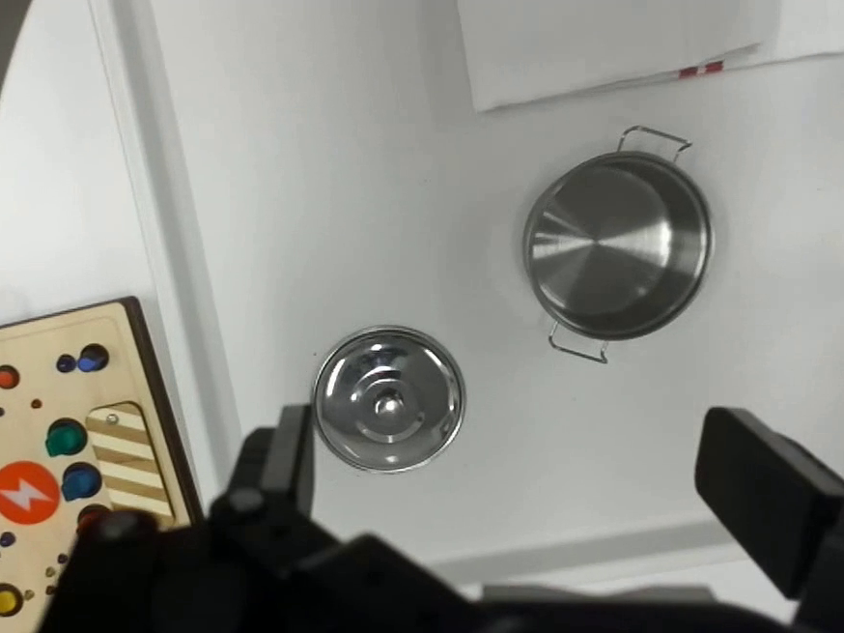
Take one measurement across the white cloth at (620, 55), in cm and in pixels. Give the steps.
True size ~ 18.6 cm
Opposite edges: (465, 55), (805, 55)
Size in pixels = 805 - 465 = 340 px
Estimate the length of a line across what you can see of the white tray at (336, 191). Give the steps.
True size ~ 28.6 cm
Opposite edges: (538, 103), (538, 572)
Size in pixels = 572 - 103 = 469 px
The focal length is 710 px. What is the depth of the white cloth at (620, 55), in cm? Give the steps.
Depth = focal length * true size / size in pixels = 710 * 18.6 / 340 = 38.8 cm
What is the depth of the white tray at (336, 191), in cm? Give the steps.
Depth = focal length * true size / size in pixels = 710 * 28.6 / 469 = 43.3 cm
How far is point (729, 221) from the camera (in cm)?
41.2
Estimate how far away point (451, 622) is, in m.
0.083
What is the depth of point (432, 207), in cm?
40.9
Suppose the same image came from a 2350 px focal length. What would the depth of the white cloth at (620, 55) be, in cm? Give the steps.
Depth = focal length * true size / size in pixels = 2350 * 18.6 / 340 = 128.6 cm
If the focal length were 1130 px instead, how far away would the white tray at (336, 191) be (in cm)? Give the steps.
Depth = focal length * true size / size in pixels = 1130 * 28.6 / 469 = 68.9 cm
